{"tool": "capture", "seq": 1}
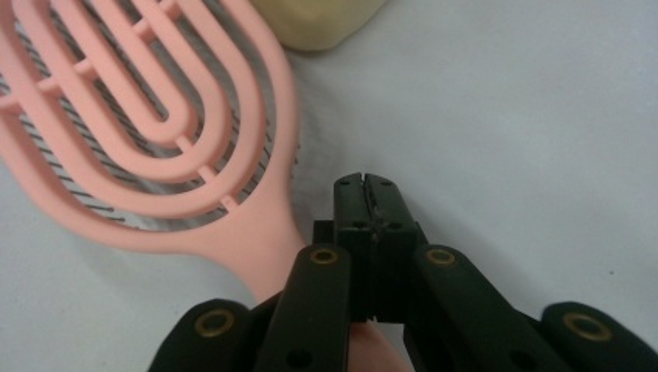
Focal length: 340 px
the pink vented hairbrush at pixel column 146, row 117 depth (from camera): 8.7 cm.
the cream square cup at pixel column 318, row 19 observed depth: 10.9 cm.
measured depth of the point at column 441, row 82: 13.4 cm.
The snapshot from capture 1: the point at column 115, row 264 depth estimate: 10.6 cm.
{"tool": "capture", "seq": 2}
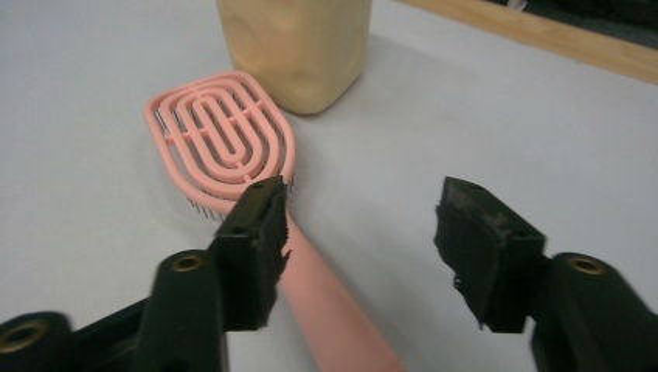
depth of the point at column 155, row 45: 30.4 cm.
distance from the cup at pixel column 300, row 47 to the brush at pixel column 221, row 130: 6.9 cm.
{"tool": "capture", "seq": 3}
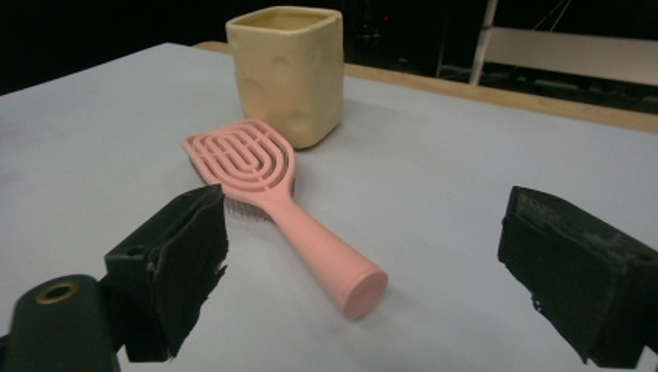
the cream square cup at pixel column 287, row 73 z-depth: 27.3 cm.
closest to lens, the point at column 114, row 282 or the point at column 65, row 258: The point at column 114, row 282.
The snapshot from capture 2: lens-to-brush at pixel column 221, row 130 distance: 20.7 cm.
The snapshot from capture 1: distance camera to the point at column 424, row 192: 12.1 cm.
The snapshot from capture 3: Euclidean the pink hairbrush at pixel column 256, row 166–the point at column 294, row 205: 4.8 cm.
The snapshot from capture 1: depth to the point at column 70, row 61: 8.9 cm.
